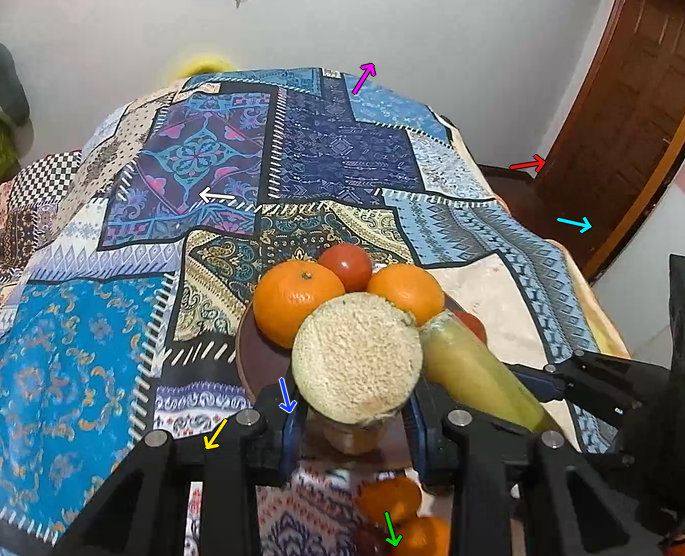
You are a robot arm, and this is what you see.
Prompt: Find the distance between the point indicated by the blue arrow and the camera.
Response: 84 millimeters

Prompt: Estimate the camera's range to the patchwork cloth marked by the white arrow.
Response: 324 millimeters

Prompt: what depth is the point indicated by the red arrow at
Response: 1781 millimeters

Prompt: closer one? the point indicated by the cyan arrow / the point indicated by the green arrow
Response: The point indicated by the green arrow

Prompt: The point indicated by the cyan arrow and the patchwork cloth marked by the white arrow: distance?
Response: 2105 millimeters

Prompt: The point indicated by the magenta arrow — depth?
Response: 1154 millimeters

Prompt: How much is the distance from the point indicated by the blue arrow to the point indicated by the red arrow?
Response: 2383 millimeters

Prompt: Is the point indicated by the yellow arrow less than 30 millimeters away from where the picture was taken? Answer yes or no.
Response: No

